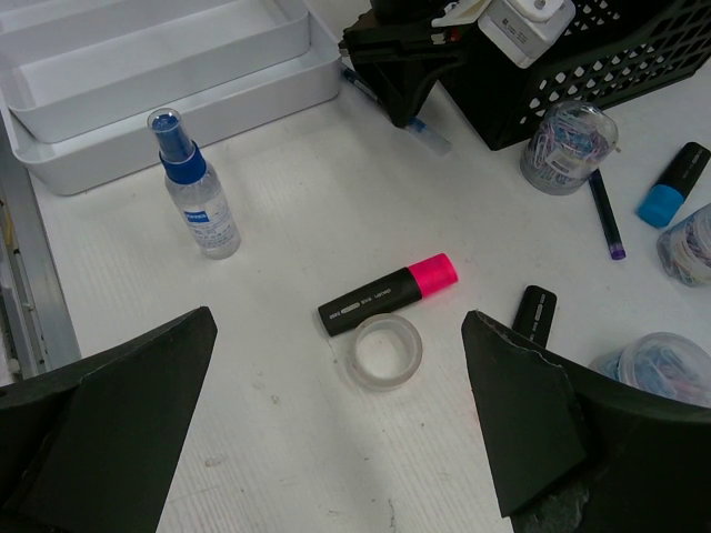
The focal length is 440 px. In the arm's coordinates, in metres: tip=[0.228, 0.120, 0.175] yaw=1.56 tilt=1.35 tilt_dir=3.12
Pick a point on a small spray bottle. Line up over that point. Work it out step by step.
Small spray bottle: at (198, 189)
Where the gripper would land: (326, 404)
Error right in the image ≈ -0.083 m
Error up in the image ≈ 0.107 m
Image right, in the arm's axes = (cos(yaw), sin(yaw)) = (cos(1.56), sin(1.56)) = (0.011, 1.000)
Image up, in the arm's axes = (-sin(yaw), cos(yaw)) = (-1.000, 0.011)
Move = error right × image right + error up × image up = -0.083 × (0.011, 1.000) + 0.107 × (-1.000, 0.011) = (-0.108, -0.082) m
Target = tip + move = (0.228, 0.120) + (-0.108, -0.082) = (0.120, 0.038) m
Length of the move = √((-0.108)² + (-0.082)²) = 0.136 m
Already lined up (within 0.02 m)? 0.136 ≥ 0.02, so no
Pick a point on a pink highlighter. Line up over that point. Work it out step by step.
Pink highlighter: at (389, 294)
Where the gripper would land: (326, 404)
Error right in the image ≈ 0.041 m
Error up in the image ≈ 0.074 m
Image right, in the arm's axes = (cos(yaw), sin(yaw)) = (cos(1.56), sin(1.56)) = (0.011, 1.000)
Image up, in the arm's axes = (-sin(yaw), cos(yaw)) = (-1.000, 0.011)
Move = error right × image right + error up × image up = 0.041 × (0.011, 1.000) + 0.074 × (-1.000, 0.011) = (-0.074, 0.042) m
Target = tip + move = (0.228, 0.120) + (-0.074, 0.042) = (0.154, 0.162) m
Length of the move = √((-0.074)² + 0.042²) = 0.085 m
Already lined up (within 0.02 m)? 0.085 ≥ 0.02, so no
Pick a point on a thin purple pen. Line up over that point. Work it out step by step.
Thin purple pen: at (606, 211)
Where the gripper would land: (326, 404)
Error right in the image ≈ 0.229 m
Error up in the image ≈ 0.160 m
Image right, in the arm's axes = (cos(yaw), sin(yaw)) = (cos(1.56), sin(1.56)) = (0.011, 1.000)
Image up, in the arm's axes = (-sin(yaw), cos(yaw)) = (-1.000, 0.011)
Move = error right × image right + error up × image up = 0.229 × (0.011, 1.000) + 0.160 × (-1.000, 0.011) = (-0.157, 0.231) m
Target = tip + move = (0.228, 0.120) + (-0.157, 0.231) = (0.071, 0.351) m
Length of the move = √((-0.157)² + 0.231²) = 0.279 m
Already lined up (within 0.02 m)? 0.279 ≥ 0.02, so no
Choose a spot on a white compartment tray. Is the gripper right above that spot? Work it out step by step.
White compartment tray: at (211, 120)
Where the gripper would land: (326, 404)
Error right in the image ≈ -0.103 m
Error up in the image ≈ 0.216 m
Image right, in the arm's axes = (cos(yaw), sin(yaw)) = (cos(1.56), sin(1.56)) = (0.011, 1.000)
Image up, in the arm's axes = (-sin(yaw), cos(yaw)) = (-1.000, 0.011)
Move = error right × image right + error up × image up = -0.103 × (0.011, 1.000) + 0.216 × (-1.000, 0.011) = (-0.217, -0.101) m
Target = tip + move = (0.228, 0.120) + (-0.217, -0.101) = (0.011, 0.019) m
Length of the move = √((-0.217)² + (-0.101)²) = 0.239 m
Lined up (within 0.02 m)? 0.239 ≥ 0.02, so no
